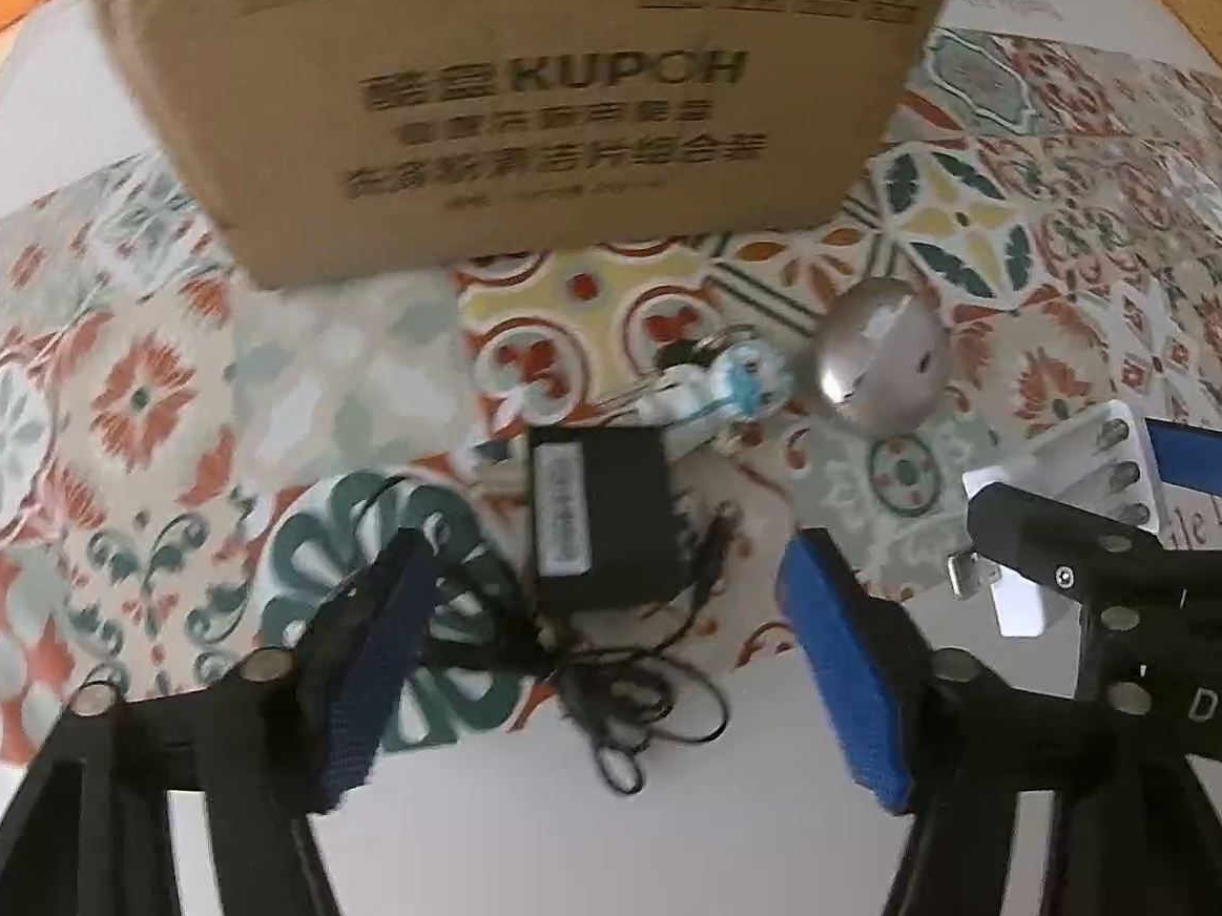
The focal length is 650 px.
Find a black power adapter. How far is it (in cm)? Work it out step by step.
Location: (604, 517)
Opposite edges: (605, 426), (611, 610)
Size in pixels = sqrt((611 - 605)^2 + (610 - 426)^2) = 184 px
Physical size ≈ 5.3 cm
Distance from the camera = focal length * physical size / size in pixels = 650 * 5.3 / 184 = 18.7 cm
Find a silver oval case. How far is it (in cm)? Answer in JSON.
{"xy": [881, 370], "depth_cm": 19.8}
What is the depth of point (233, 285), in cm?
22.9
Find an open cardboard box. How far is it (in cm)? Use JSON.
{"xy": [534, 81], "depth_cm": 15.8}
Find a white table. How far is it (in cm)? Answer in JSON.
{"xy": [576, 869], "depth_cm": 15.5}
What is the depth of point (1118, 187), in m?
0.295
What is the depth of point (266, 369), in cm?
21.5
